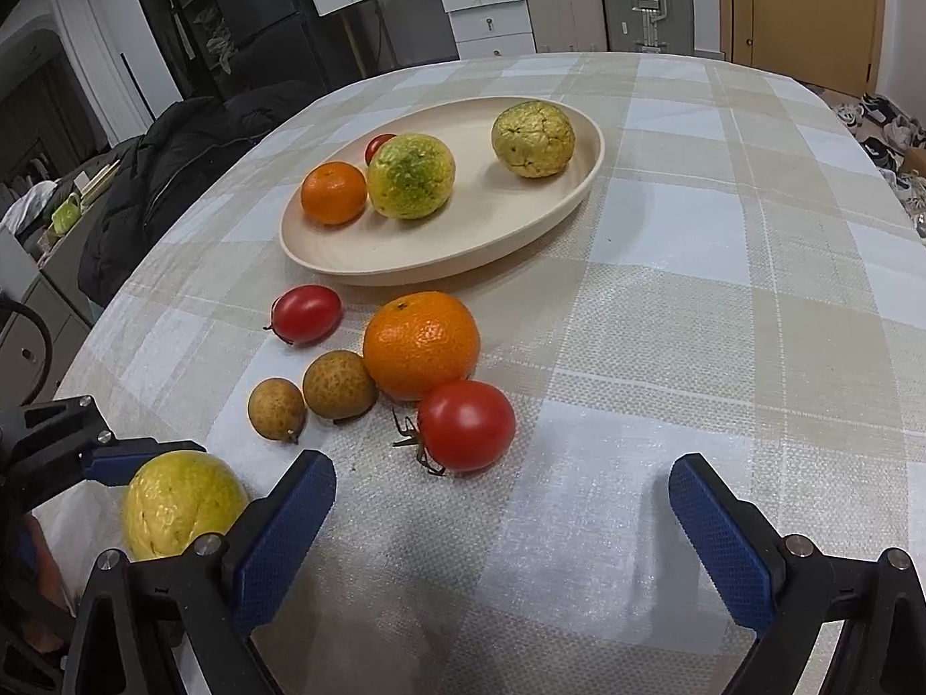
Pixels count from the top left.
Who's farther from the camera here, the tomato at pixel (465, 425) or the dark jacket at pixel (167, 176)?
The dark jacket.

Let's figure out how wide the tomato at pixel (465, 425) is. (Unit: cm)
3.2 centimetres.

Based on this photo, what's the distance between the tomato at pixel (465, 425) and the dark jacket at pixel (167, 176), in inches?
34.4 inches.

